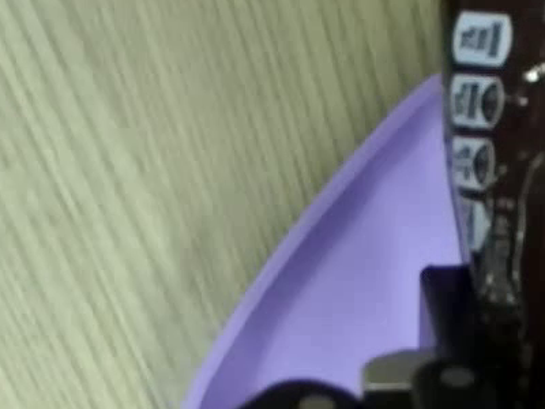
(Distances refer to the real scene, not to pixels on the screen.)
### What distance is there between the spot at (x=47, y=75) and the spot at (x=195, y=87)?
Roughly 3.4 cm.

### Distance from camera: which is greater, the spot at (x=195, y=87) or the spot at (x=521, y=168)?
the spot at (x=195, y=87)

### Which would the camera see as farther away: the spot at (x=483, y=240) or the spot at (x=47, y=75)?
I'd go with the spot at (x=47, y=75).

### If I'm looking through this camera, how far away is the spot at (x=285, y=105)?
Depth: 22.7 cm.

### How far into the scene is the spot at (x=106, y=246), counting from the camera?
Approximately 24.4 cm.

